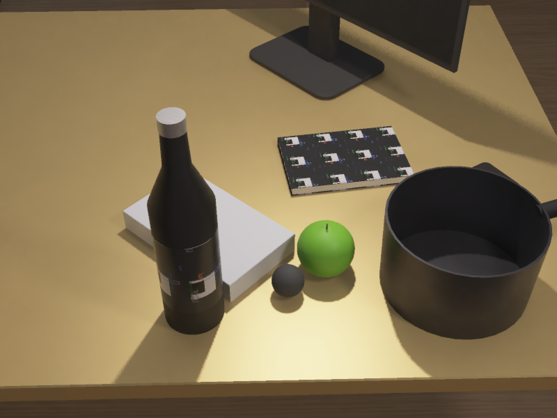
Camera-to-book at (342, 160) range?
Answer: 114.4cm.
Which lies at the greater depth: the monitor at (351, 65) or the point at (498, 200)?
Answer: The monitor at (351, 65).
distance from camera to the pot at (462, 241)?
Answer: 102.5cm.
